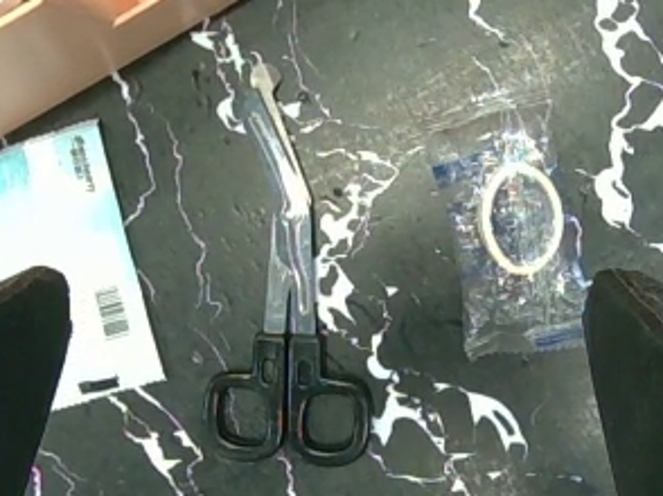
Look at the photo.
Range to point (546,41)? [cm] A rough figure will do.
31cm

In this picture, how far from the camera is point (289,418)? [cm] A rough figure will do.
33cm

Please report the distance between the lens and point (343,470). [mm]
331mm

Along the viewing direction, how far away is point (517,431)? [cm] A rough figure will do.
32cm

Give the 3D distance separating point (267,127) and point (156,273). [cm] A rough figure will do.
7cm

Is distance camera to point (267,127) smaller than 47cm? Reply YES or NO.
YES

